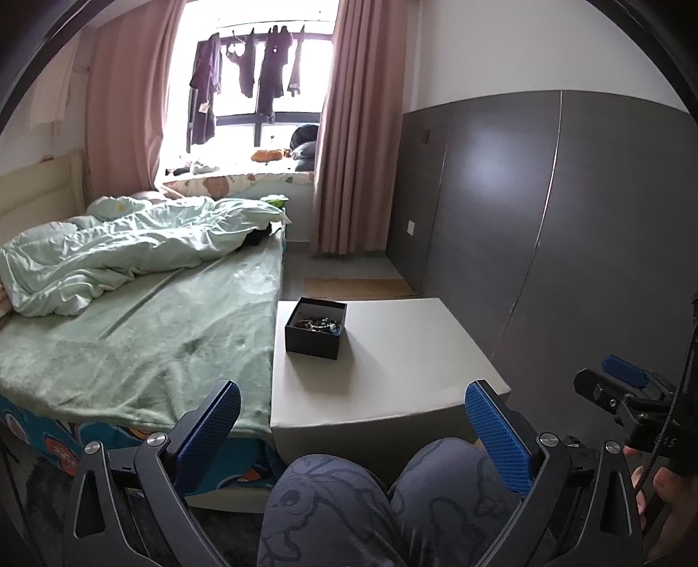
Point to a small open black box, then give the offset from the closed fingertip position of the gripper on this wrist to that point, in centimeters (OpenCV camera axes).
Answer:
[315, 328], offset (-6.9, 1.4, 38.9)

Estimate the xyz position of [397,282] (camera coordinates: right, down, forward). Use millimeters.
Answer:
(320, -141, 1823)

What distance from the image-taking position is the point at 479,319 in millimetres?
1054

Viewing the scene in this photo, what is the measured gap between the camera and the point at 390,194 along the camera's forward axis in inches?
75.26

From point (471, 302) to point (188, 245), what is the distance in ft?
3.790

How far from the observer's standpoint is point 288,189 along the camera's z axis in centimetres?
184.4

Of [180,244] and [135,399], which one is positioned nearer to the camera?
[135,399]

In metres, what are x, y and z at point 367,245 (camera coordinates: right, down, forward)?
(0.131, -0.460, 2.092)

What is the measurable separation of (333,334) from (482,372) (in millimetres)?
312

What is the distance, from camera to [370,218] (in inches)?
77.33

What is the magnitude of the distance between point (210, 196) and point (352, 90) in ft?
4.225

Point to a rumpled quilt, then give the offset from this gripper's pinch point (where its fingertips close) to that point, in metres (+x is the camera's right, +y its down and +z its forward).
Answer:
(131, 249), offset (-0.757, -0.222, 0.554)

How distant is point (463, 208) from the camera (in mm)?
1133

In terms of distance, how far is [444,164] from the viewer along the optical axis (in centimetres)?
124.2

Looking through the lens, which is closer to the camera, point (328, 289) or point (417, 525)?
point (417, 525)

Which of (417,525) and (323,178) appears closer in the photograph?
(417,525)

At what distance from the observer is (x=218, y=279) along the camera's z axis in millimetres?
734

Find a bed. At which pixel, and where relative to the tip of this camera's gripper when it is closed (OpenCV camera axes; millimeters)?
(144, 332), offset (-477, 31, 354)

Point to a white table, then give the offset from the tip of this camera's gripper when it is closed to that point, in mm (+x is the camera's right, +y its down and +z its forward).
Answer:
[402, 362], offset (100, 82, 383)

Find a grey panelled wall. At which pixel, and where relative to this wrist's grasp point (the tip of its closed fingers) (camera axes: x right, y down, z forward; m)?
(567, 227), offset (0.645, -0.261, 0.453)

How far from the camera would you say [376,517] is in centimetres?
21.7

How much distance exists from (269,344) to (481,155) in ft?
3.635
